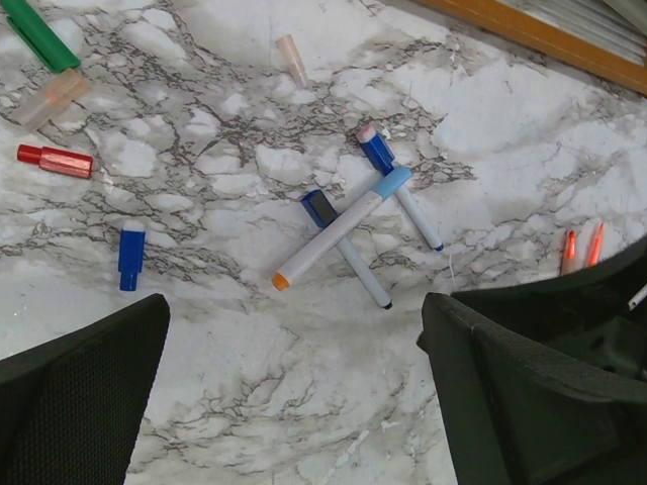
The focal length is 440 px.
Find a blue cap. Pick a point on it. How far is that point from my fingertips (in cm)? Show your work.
Where the fingertips would meet: at (294, 302), depth ≈ 14.9 cm
Blue cap: at (131, 241), depth ≈ 24.3 cm
Ahead = object depth - fingertip depth = 24.3 - 14.9 = 9.4 cm
Right of the fingertips ≈ -9.5 cm
Down from the fingertips ≈ -2.2 cm
Total distance = √(ahead² + right² + down²) = √(9.4² + (-9.5)² + (-2.2)²) = 13.5 cm
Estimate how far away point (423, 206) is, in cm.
33.8
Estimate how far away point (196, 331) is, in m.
0.274
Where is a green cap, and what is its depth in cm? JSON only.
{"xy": [27, 24], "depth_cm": 21.6}
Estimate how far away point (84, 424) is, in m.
0.094
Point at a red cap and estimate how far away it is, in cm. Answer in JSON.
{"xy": [27, 152], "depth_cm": 22.0}
